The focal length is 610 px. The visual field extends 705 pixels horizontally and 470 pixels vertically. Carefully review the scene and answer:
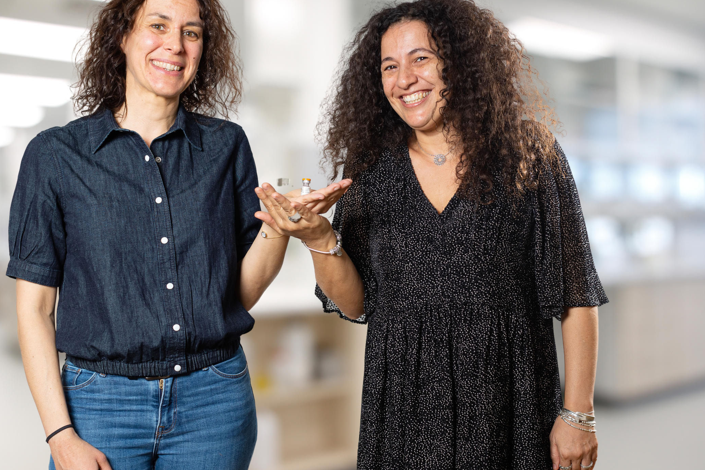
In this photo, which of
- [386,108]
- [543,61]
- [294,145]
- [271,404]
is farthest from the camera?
[543,61]

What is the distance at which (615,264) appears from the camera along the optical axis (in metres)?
4.40

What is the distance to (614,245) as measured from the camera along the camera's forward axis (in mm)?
4404

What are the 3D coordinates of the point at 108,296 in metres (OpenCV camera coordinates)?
(-0.39, 0.10, 0.98)

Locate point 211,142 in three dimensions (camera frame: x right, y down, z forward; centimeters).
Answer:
(-25, -17, 111)

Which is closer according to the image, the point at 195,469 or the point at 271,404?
the point at 195,469

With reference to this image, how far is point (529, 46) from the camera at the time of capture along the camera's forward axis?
4158 mm

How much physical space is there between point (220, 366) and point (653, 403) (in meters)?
3.66

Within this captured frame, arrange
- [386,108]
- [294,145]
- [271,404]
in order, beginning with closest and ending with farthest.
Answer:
1. [386,108]
2. [271,404]
3. [294,145]

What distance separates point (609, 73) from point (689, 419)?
92.8 inches

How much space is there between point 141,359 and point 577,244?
0.81 m

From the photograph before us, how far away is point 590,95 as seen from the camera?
442cm

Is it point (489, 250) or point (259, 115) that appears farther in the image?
point (259, 115)

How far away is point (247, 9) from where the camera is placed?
11.2ft

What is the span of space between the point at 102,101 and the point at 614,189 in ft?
13.3

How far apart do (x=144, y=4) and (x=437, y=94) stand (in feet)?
1.78

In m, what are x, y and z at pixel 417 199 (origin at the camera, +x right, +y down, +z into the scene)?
(0.12, -0.07, 1.14)

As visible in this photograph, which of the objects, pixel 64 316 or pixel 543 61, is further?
pixel 543 61

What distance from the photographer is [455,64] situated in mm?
1150

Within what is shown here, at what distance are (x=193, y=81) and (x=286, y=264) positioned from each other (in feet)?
7.09

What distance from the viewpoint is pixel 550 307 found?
114 centimetres

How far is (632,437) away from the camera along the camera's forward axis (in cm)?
343

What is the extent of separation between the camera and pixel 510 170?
113cm
